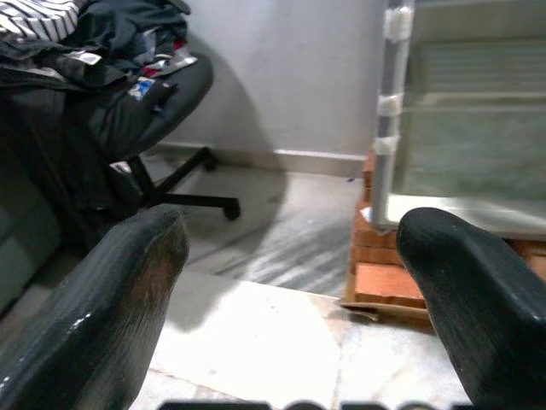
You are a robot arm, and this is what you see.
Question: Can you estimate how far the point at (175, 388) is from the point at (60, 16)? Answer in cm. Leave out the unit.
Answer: 83.1

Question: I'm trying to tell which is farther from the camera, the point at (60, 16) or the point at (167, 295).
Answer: point at (60, 16)

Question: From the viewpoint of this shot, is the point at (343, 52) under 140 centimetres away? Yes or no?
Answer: yes

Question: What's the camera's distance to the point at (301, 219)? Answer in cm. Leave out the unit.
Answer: 108.8

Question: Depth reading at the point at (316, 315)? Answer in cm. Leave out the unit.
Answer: 85.0

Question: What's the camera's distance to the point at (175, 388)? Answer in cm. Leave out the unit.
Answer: 77.1

